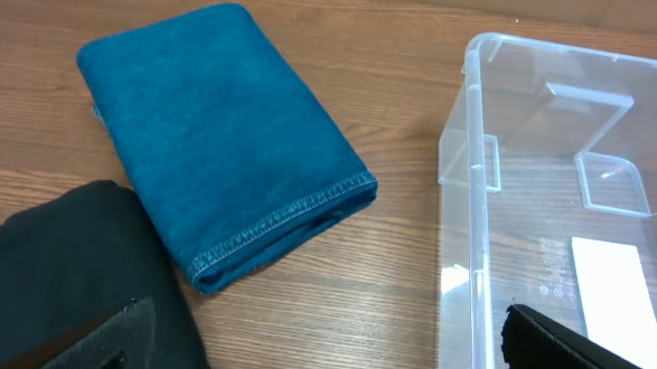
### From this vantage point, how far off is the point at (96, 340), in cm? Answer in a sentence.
It's roughly 7.2 cm from the lens.

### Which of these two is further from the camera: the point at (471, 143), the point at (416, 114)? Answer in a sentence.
The more distant is the point at (416, 114).

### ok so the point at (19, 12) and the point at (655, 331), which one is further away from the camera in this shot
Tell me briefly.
The point at (19, 12), by depth.

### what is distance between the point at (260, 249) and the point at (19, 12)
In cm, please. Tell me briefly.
Roughly 50.5 cm.

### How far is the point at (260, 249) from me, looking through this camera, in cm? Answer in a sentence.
Its depth is about 31.5 cm.

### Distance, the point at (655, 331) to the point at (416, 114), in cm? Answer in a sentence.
It comes to 33.0 cm.

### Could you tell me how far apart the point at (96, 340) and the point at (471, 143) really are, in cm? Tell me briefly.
~26.5 cm

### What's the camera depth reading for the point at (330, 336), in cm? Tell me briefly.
About 33.2 cm from the camera.

